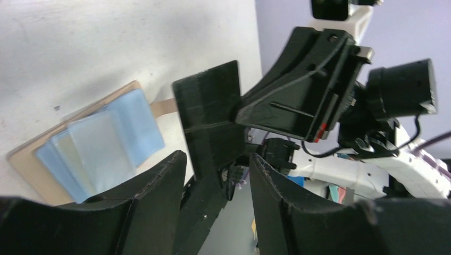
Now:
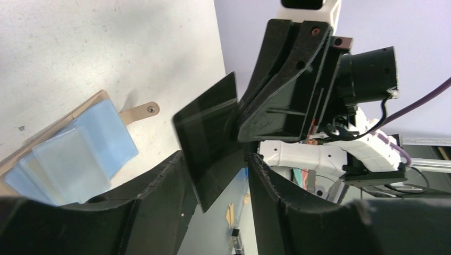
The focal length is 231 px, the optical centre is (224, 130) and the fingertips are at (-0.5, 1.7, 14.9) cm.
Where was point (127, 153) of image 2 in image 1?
[154, 145]
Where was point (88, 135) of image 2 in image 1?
[117, 122]
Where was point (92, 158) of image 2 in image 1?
[120, 144]
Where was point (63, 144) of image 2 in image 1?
[93, 127]
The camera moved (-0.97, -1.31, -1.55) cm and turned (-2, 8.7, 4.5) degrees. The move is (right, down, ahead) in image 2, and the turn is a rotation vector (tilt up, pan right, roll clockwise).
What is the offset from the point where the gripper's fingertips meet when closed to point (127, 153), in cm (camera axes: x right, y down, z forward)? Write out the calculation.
Same point in image 1: (154, 145)
Lens distortion: small
With the camera's turn undone = (154, 145) rotated by (2, -8.7, -4.5) degrees = (115, 145)
Disparity in x = 115 − 127 = -12 px
Pixels from centre = 115 − 224 = -109 px
Depth = (focal length × move right − pixels from centre × move ahead) / disparity = (231 × (-0.97) − (-109) × (-1.55)) / (-12) = (-224.07 − 168.95) / (-12) = -393.02 / (-12) = 32.8 cm
Right of the camera = (x − centre x) × depth / focal length = (127 − 224) × 32.8 / 231 = -13.8 cm
Down from the camera = (y − centre y) × depth / focal length = (153 − 130) × 32.8 / 231 = 3.3 cm
From the fingertips = (right, down, depth) − fingertips = (-13.8, 3.3, 32.8) − (-0.5, 1.7, 14.9) = (-13.3, 1.6, 17.9) cm
If I closed now, would that point be between the fingertips? no
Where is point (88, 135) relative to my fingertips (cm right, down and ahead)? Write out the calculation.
Same point in image 1: (117, 122)
Lens distortion: small
With the camera's turn undone = (117, 122) rotated by (2, -8.7, -4.5) degrees = (70, 123)
Disparity in x = 70 − 88 = -18 px
Pixels from centre = 70 − 224 = -154 px
Depth = (focal length × move right − pixels from centre × move ahead) / disparity = (231 × (-0.97) − (-154) × (-1.55)) / (-18) = (-224.07 − 238.7) / (-18) = -462.77 / (-18) = 25.7 cm
Right of the camera ≈ -15.3 cm
Down from the camera ≈ 0.6 cm
From the fingertips = (right, down, depth) − fingertips = (-15.3, 0.6, 25.7) − (-0.5, 1.7, 14.9) = (-14.8, -1.1, 10.8) cm
If I closed now, would that point be between the fingertips? no
